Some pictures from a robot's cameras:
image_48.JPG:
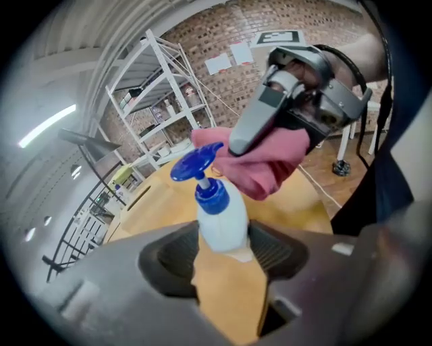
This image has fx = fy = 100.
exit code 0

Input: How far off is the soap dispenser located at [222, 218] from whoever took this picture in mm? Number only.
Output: 91
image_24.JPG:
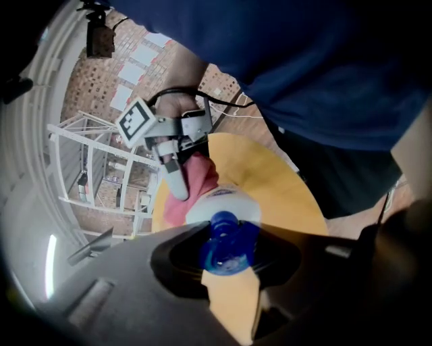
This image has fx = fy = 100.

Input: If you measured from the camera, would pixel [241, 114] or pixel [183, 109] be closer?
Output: pixel [183, 109]
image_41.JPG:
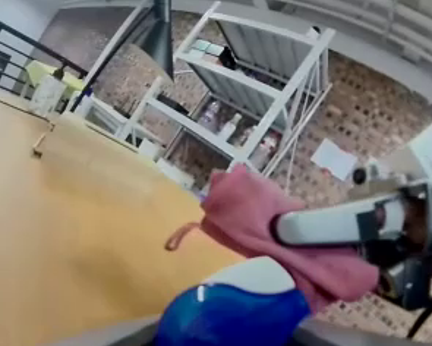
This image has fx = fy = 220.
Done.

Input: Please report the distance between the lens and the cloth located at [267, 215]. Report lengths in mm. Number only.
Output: 153
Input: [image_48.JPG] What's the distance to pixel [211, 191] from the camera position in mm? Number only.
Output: 84
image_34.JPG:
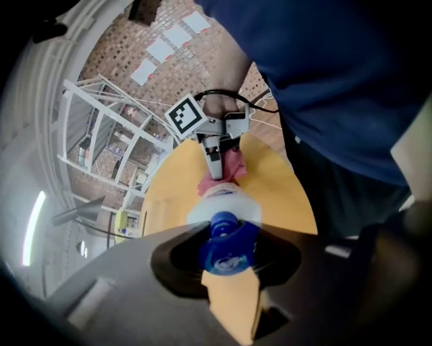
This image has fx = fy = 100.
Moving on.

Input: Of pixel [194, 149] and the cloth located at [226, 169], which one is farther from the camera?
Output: pixel [194, 149]
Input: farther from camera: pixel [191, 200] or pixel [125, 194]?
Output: pixel [125, 194]
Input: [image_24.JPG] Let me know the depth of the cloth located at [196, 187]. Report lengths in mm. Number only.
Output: 160
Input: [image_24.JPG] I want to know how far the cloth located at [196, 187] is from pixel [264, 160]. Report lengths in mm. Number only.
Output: 172
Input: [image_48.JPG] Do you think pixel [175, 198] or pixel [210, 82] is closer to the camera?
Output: pixel [175, 198]
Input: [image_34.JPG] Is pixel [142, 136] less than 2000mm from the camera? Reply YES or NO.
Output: YES
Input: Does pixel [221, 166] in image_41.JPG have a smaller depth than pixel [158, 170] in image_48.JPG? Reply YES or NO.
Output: NO
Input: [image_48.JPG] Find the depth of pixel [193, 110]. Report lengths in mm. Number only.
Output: 1049
